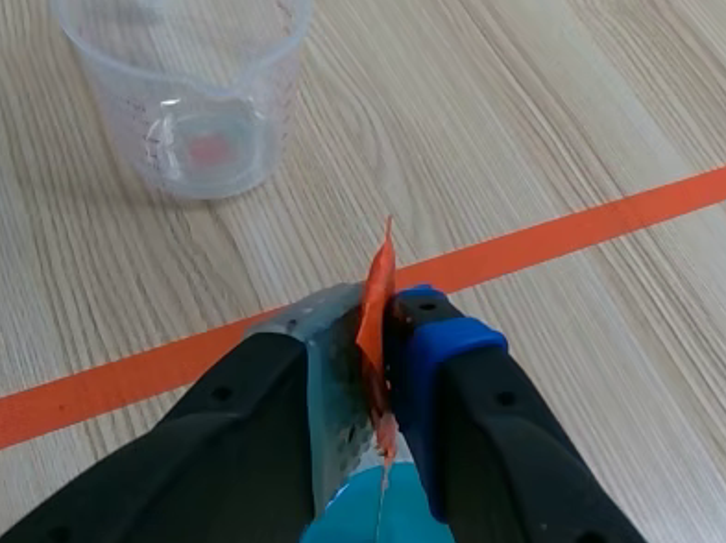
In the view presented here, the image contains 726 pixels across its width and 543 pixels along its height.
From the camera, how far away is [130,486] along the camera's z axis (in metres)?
0.072

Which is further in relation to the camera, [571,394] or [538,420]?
[571,394]

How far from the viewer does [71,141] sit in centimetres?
35.7

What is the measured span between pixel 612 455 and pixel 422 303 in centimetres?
22.3

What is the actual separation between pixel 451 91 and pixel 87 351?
0.748 feet

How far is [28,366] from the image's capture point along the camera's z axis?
0.300 metres

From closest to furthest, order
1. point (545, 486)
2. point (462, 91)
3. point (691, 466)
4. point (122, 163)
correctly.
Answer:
1. point (545, 486)
2. point (691, 466)
3. point (122, 163)
4. point (462, 91)

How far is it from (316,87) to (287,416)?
1.038 ft

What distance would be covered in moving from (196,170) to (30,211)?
80 millimetres

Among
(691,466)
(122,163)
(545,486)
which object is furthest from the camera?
(122,163)

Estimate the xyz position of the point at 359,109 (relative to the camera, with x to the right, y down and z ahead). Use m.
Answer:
(-0.001, -0.085, 0.387)

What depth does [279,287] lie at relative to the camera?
1.078 ft

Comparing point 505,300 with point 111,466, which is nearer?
point 111,466

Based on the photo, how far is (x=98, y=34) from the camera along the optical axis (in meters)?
0.319

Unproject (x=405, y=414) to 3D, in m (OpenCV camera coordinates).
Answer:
(0.007, 0.023, 0.116)

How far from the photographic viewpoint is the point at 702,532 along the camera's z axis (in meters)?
0.287

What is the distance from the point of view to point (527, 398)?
8.8 cm

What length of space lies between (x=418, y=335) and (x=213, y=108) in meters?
0.194

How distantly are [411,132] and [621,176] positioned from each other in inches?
4.61

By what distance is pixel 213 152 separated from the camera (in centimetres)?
30.4

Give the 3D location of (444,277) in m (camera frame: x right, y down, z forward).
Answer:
(0.039, 0.003, 0.339)

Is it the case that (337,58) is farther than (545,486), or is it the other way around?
(337,58)

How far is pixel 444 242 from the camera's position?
35.0 centimetres
